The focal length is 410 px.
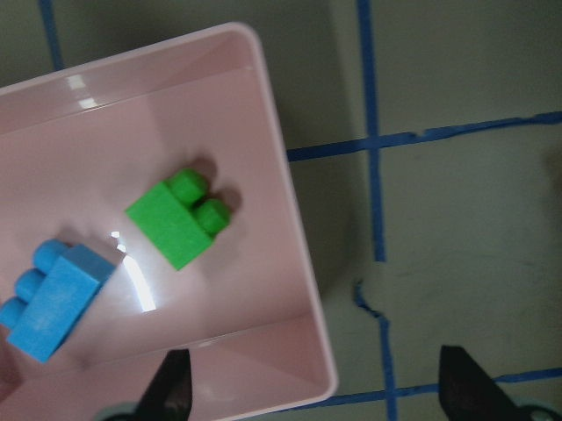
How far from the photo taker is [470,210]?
34.7 centimetres

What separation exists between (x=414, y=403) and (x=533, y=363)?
117mm

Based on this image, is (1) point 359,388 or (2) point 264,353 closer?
(2) point 264,353

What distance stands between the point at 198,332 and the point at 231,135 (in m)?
0.181

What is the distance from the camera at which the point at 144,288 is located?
14.27 inches

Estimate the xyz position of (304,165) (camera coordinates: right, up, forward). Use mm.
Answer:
(18, 37, 338)

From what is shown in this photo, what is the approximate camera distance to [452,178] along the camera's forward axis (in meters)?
0.341

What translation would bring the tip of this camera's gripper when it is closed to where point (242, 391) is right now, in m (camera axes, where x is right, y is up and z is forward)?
(-0.041, -0.074, 0.136)

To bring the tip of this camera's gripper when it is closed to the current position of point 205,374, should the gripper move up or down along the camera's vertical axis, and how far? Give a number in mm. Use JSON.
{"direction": "down", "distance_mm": 75}

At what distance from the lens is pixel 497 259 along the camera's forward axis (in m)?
0.358

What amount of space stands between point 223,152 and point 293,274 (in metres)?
0.121

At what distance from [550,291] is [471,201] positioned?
11.6 centimetres

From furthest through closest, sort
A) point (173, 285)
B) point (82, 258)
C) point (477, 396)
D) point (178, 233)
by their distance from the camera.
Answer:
1. point (173, 285)
2. point (82, 258)
3. point (178, 233)
4. point (477, 396)

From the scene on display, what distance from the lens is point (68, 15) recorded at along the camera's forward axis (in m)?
0.311

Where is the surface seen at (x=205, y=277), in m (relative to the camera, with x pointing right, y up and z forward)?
(-0.069, -0.059, 0.360)

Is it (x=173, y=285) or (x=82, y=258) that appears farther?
(x=173, y=285)

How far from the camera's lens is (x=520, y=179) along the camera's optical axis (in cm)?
34.1

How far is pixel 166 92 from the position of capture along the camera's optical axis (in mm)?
323

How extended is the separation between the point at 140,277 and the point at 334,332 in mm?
181

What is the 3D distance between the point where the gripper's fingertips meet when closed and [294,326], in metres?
0.201

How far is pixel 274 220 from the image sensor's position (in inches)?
13.66

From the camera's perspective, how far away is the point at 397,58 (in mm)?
318

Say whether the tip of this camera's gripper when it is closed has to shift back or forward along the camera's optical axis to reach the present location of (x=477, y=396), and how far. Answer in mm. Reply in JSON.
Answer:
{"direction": "back", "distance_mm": 43}

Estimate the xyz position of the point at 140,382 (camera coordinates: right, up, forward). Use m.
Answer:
(-0.120, -0.145, 0.343)

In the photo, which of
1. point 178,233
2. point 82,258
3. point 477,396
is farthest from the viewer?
point 82,258

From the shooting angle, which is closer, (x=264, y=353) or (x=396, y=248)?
(x=264, y=353)

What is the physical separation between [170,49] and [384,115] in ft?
0.581
